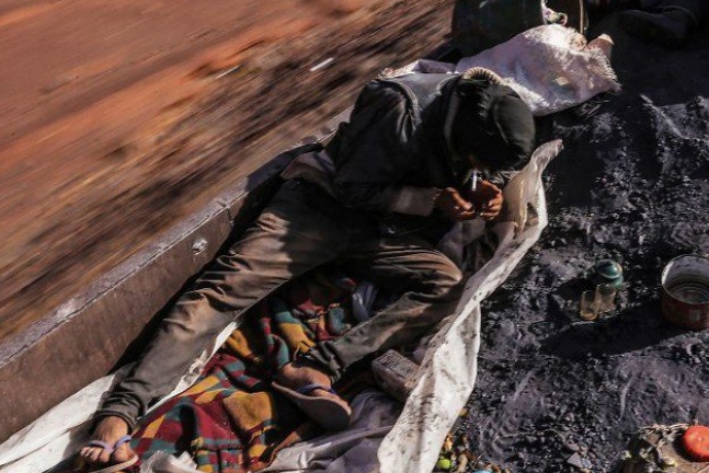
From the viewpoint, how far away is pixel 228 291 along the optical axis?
388cm

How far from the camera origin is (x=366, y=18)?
21.3ft

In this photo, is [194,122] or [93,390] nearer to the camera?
[93,390]

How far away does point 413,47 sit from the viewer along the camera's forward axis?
590cm

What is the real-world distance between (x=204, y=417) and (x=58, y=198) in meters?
1.86

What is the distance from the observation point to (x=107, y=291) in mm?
3597

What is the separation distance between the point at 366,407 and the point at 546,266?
3.78 feet

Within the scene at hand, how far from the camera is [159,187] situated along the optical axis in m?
4.88

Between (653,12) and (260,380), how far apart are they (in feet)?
10.9

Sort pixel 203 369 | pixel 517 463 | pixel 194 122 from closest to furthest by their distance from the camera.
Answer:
pixel 517 463, pixel 203 369, pixel 194 122

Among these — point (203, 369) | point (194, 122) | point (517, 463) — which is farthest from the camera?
point (194, 122)

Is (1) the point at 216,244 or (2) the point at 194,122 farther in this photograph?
(2) the point at 194,122

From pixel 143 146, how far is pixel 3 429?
2201 mm

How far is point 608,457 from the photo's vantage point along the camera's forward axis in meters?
3.21

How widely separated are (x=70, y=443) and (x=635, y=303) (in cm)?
252

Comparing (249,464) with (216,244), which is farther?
(216,244)

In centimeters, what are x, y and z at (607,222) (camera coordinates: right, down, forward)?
(129, -7, 420)

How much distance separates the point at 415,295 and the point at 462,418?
662mm

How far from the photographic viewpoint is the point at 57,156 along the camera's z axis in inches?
199

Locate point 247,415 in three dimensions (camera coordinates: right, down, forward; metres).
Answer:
(-0.46, 0.77, 3.62)

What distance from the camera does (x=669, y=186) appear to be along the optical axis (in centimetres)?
425

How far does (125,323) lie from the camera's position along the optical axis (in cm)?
377

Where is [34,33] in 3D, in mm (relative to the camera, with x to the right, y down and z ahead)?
(-2315, -1473, 6152)
